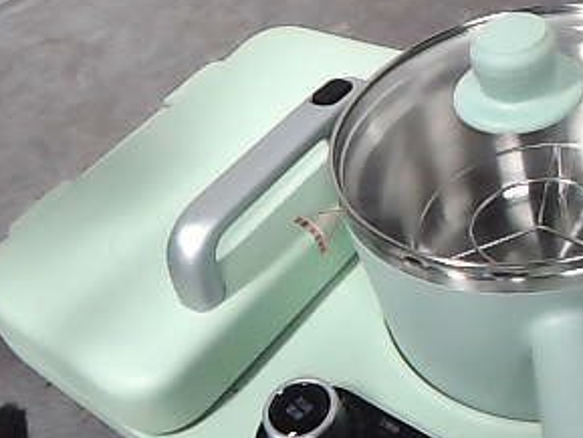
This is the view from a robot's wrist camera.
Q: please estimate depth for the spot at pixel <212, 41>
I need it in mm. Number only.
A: 766
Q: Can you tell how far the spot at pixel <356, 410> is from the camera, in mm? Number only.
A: 382
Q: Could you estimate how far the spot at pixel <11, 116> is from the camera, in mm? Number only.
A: 768
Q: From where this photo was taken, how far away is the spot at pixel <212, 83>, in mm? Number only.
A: 541
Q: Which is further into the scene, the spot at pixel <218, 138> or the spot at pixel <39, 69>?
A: spot at pixel <39, 69>
